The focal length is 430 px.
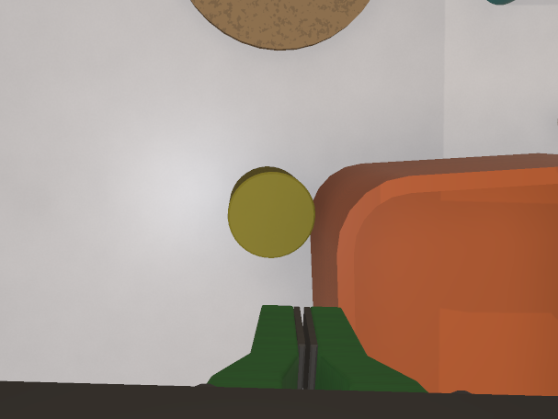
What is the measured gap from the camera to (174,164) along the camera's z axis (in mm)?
209

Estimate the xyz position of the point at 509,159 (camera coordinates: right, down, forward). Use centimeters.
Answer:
(10.6, -2.3, 19.8)

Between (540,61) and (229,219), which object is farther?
(540,61)

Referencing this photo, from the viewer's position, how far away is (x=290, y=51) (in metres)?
0.205

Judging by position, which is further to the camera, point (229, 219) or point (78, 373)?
point (78, 373)

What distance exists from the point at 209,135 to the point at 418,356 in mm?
163

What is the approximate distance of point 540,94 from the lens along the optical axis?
0.219 metres

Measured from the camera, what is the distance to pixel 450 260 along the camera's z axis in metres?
0.228

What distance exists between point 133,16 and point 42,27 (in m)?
0.041

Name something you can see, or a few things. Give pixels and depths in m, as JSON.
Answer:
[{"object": "cylinder", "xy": [270, 212], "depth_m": 0.186}, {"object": "bin", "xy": [451, 268], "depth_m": 0.229}]

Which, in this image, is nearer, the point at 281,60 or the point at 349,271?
the point at 349,271

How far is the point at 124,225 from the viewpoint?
213 millimetres

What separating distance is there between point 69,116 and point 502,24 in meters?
0.214

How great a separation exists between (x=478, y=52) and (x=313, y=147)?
0.094 metres

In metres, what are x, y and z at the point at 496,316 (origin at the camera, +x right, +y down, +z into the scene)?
(0.119, 0.058, 0.236)

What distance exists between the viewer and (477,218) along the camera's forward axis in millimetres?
225

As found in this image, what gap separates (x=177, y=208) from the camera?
0.700 feet

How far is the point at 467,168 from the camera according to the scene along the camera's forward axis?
16.9 cm
